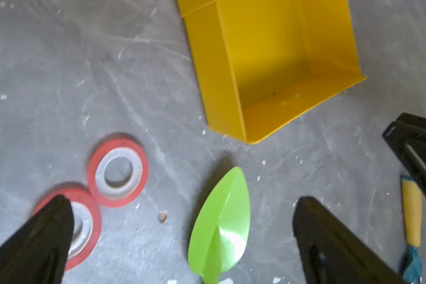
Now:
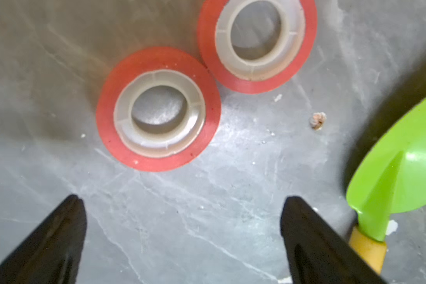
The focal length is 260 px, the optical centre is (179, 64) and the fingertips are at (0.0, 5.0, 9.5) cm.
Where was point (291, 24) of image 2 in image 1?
[136, 165]
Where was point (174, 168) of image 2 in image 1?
[74, 268]
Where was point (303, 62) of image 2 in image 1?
[145, 184]
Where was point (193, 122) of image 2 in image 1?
[86, 233]
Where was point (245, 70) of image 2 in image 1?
[114, 194]
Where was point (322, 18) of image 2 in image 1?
[153, 158]
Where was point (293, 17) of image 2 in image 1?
[136, 161]
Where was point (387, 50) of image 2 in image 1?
[191, 168]
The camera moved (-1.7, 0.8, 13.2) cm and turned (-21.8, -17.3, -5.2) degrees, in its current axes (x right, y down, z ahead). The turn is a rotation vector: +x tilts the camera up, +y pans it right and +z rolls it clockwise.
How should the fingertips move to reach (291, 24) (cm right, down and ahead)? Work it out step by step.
Same point in image 1: (136, 165)
Lens distortion: small
With the camera's turn undone = (136, 165) rotated by (21.8, 17.3, 5.2) degrees = (212, 60)
Parallax in x = 212 − 291 = -79 px
Pixels from centre = 212 − 179 = 33 px
Depth = (focal length × move right − pixels from centre × move ahead) / parallax = (260 × (-1.7) − 33 × 13.2) / (-79) = (-442 − 435.6) / (-79) = -877.6 / (-79) = 11.1 cm
Right of the camera = (x − centre x) × depth / focal length = (291 − 179) × 11.1 / 260 = 4.8 cm
Down from the camera = (y − centre y) × depth / focal length = (24 − 64) × 11.1 / 260 = -1.7 cm
From the fingertips = (right, down, depth) − fingertips = (4.8, -1.7, 11.1) − (0.0, 5.0, 9.5) = (4.8, -6.7, 1.6) cm
If I closed now, would that point be between the fingertips? no
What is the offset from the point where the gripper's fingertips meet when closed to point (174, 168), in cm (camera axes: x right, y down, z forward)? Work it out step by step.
Same point in image 1: (74, 268)
Lens distortion: small, but non-square pixels can throw off triangulation
Depth by eye ≈ 12.2 cm
Right of the camera ≈ -0.2 cm
Down from the camera ≈ 4.6 cm
From the fingertips = (right, down, depth) − fingertips = (-0.2, 4.6, 12.2) − (0.0, 5.0, 9.5) = (-0.2, -0.4, 2.7) cm
If I closed now, would that point be between the fingertips? no
